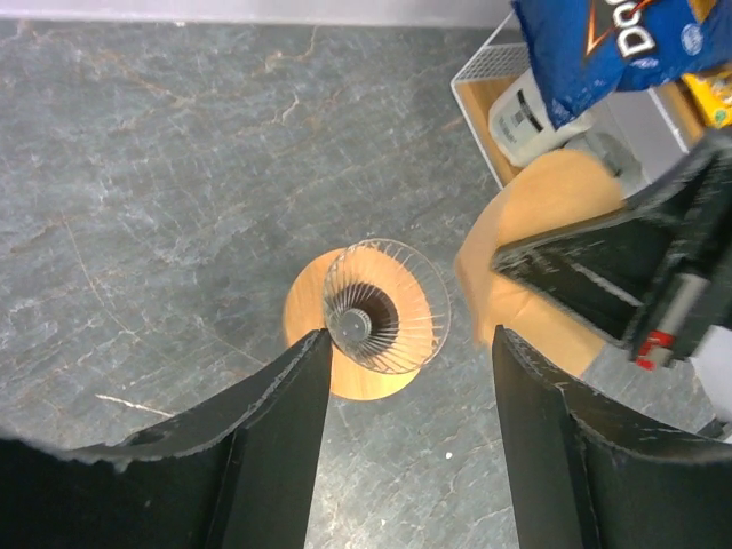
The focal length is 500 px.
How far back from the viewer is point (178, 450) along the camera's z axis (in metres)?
0.07

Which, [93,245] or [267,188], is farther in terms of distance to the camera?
[267,188]

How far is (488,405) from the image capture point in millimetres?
569

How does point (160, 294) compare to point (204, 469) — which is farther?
point (160, 294)

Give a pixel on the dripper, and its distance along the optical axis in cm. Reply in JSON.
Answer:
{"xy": [382, 307], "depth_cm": 39.6}

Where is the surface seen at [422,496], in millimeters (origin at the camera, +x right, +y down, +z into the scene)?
(59, 232, 509)

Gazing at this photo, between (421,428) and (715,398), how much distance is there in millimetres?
534

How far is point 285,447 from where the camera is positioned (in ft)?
0.32

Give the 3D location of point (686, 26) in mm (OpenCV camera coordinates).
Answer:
(318, -247, 456)

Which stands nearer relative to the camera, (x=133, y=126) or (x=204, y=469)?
(x=204, y=469)

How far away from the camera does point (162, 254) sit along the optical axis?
1.606 feet

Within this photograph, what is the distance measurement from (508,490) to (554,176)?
1.455ft

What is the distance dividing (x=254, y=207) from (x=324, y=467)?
274 millimetres

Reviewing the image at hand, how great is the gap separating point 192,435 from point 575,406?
6.2cm

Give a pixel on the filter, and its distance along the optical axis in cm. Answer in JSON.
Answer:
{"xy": [542, 206], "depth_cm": 23.1}

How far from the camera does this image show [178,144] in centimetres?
52.8

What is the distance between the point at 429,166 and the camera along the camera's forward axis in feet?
2.11

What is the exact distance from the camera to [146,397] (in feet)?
1.47

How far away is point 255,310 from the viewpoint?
0.51m
